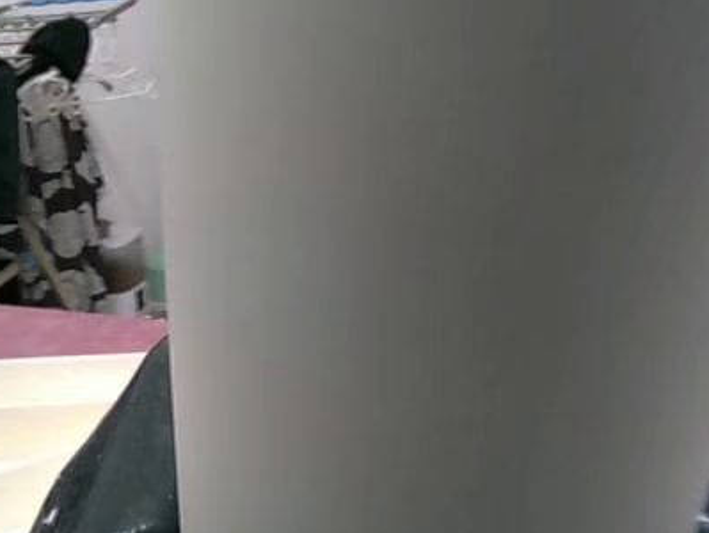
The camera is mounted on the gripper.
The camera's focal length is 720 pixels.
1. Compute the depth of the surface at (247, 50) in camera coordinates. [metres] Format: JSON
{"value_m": 0.058}
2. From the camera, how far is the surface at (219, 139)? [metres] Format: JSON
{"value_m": 0.061}
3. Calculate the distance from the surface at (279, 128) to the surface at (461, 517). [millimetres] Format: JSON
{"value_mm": 37}
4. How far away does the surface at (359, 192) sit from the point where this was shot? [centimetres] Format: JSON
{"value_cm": 5.9}
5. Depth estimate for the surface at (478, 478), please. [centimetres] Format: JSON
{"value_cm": 6.5}
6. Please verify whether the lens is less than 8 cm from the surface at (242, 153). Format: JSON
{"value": true}
